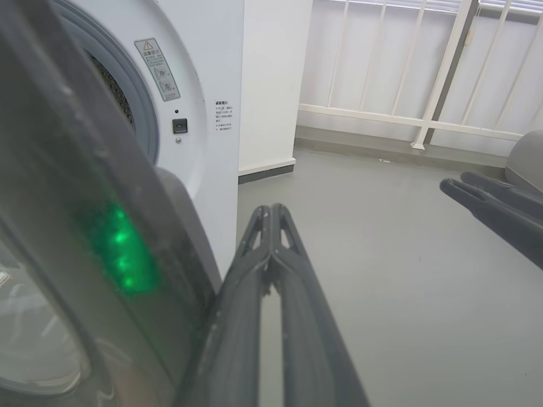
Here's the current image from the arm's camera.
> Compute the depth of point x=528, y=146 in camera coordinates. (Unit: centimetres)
Looks like 140.9 centimetres.
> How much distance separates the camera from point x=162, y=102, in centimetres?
Estimated at 39.3 centimetres.
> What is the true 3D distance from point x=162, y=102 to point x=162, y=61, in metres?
0.054 metres or so.
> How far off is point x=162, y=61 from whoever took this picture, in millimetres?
366 millimetres.
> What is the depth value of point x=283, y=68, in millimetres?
It's 1106 millimetres away.
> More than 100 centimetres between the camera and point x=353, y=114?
yes
